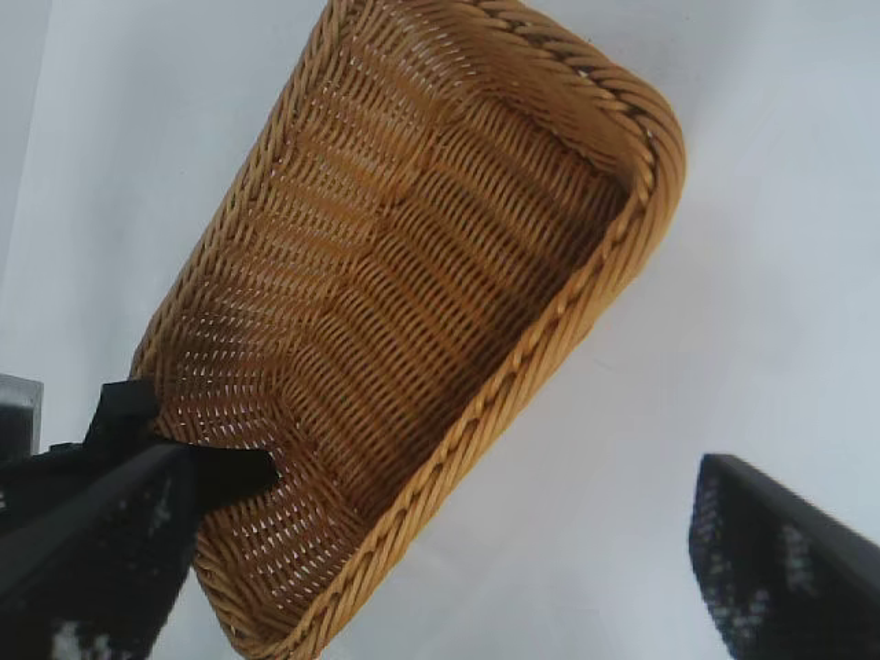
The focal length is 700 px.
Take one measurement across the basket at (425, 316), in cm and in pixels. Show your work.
True span ≈ 27.6 cm
Edge pixels: (196, 568), (558, 25)
Span in pixels = √((558 - 196)² + (568 - 25)²) = 653 px
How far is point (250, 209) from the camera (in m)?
0.36
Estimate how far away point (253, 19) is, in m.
0.48
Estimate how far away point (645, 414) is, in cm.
29.6
